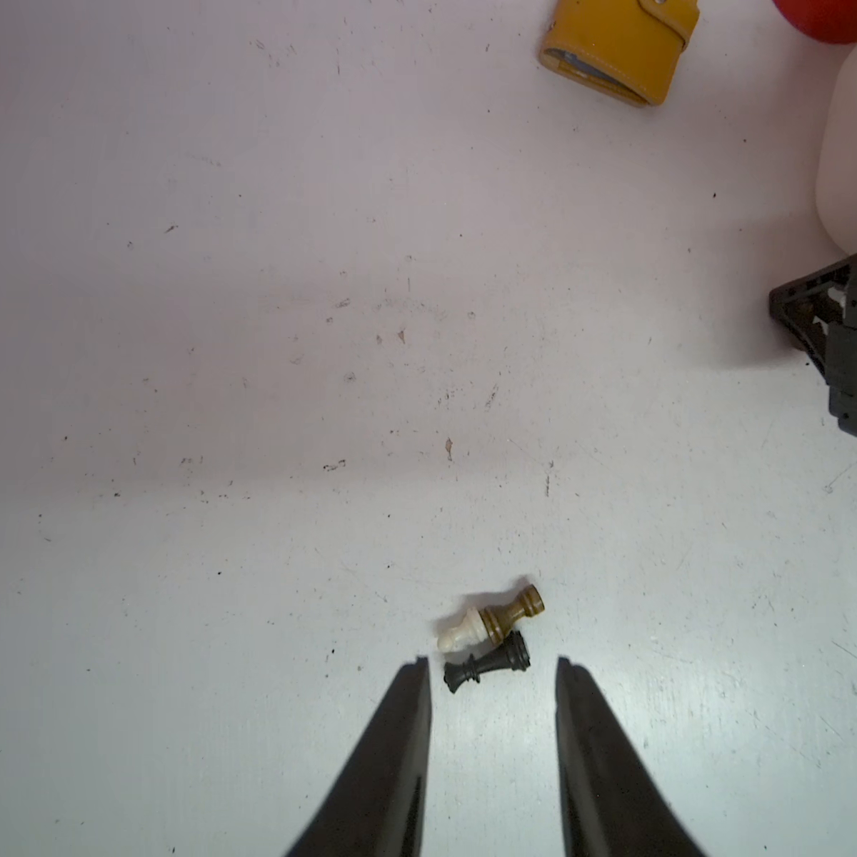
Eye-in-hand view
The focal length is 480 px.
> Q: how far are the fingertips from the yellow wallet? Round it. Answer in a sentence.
Distance from the claw tips to the yellow wallet is estimated at 32 cm.
